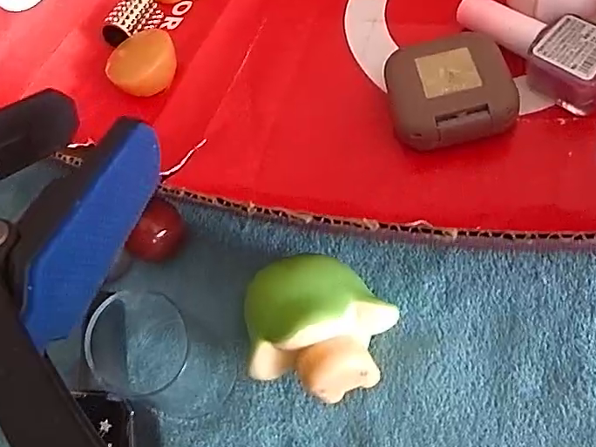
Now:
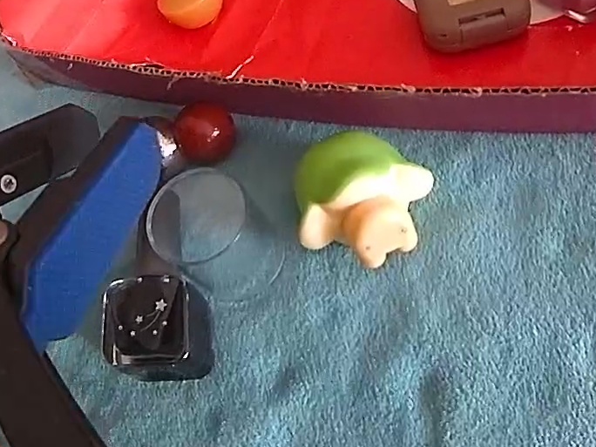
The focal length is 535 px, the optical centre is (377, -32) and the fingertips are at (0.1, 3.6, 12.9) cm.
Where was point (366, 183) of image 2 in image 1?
[321, 326]
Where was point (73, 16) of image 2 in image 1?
[19, 74]
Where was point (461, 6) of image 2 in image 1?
[439, 100]
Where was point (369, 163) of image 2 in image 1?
[325, 301]
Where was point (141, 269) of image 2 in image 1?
[85, 384]
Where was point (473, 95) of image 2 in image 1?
[447, 236]
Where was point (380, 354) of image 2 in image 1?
out of view
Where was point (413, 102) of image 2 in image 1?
[377, 233]
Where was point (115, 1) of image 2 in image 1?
[64, 56]
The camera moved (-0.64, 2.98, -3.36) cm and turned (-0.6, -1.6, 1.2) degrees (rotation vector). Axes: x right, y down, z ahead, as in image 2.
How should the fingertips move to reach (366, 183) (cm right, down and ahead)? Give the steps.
Match in image 1: (321, 326)
Lens distortion: too large to triangulate
Depth by eye ~ 15.6 cm
Right of the camera ~ -0.4 cm
Down from the camera ~ 6.7 cm
Offset = (right, down, depth) - fingertips = (-0.4, 6.7, 15.6) - (0.1, 3.6, 12.9) = (-0.5, 3.1, 2.7) cm
If I closed now, would that point be between the fingertips? no
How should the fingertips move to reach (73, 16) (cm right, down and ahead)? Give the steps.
Match in image 1: (19, 74)
Lens distortion: too large to triangulate
Depth by eye ~ 27.8 cm
Right of the camera ~ -17.9 cm
Down from the camera ~ 2.9 cm
Offset = (right, down, depth) - fingertips = (-17.9, 2.9, 27.8) - (0.1, 3.6, 12.9) = (-18.0, -0.7, 14.9) cm
If I closed now, would that point be between the fingertips? no
